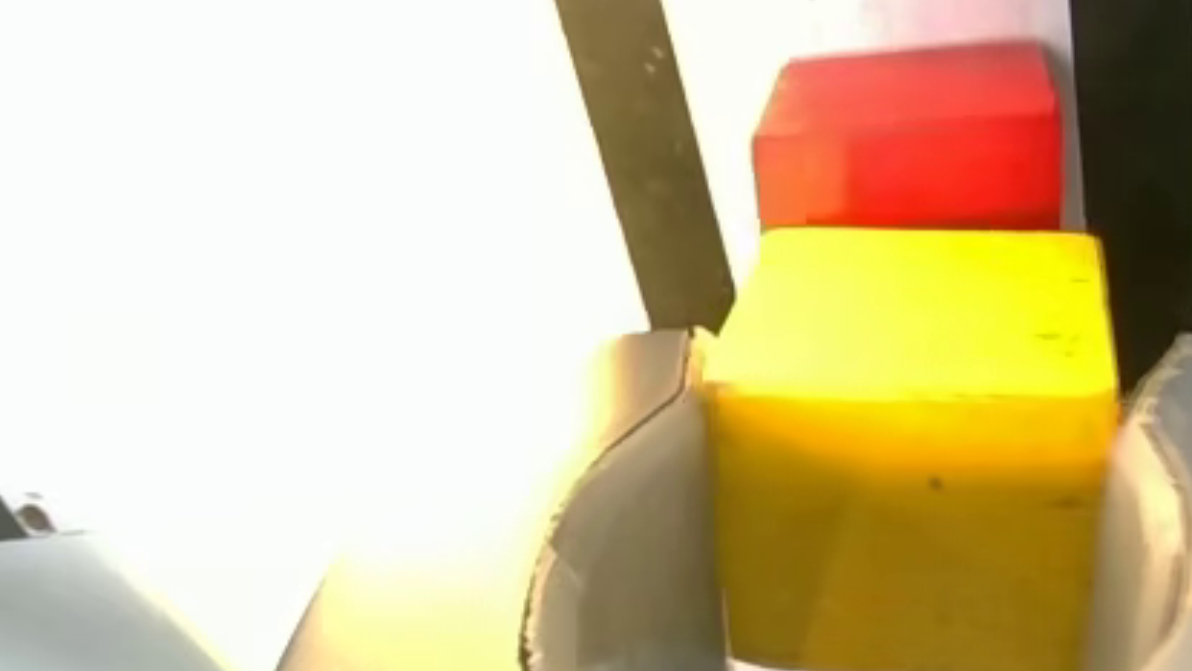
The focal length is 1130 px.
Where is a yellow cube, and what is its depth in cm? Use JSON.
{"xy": [914, 450], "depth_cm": 11.3}
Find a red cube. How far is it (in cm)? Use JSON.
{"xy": [908, 139], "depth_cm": 14.5}
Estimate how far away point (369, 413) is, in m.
0.234
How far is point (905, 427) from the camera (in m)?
0.113
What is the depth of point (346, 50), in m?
0.191
